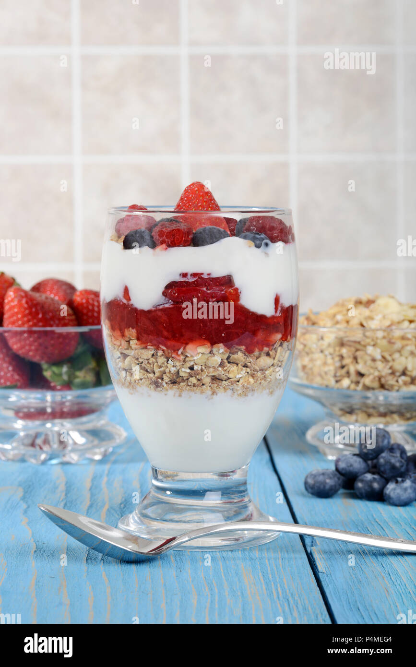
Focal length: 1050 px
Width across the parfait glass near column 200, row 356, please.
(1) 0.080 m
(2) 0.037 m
1
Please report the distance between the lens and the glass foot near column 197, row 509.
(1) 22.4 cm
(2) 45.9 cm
2
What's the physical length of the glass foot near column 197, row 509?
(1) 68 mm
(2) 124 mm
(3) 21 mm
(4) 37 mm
1
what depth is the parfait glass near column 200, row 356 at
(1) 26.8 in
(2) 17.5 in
2
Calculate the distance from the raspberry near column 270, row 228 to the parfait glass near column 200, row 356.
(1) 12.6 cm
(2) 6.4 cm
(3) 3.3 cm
2
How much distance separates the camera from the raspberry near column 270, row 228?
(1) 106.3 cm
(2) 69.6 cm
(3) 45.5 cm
3
